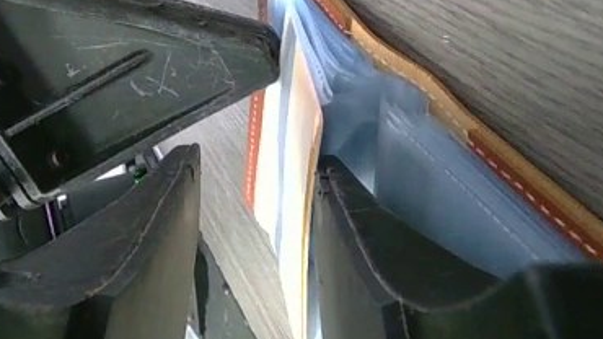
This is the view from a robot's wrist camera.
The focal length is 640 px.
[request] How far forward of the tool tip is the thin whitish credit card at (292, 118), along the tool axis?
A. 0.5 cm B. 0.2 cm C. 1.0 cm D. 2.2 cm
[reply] D. 2.2 cm
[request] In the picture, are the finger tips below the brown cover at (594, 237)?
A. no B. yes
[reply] A. no
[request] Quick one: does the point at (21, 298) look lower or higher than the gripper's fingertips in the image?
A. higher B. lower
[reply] B. lower
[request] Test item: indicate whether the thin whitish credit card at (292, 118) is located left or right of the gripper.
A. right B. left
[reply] A. right
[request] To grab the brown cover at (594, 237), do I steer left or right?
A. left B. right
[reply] B. right
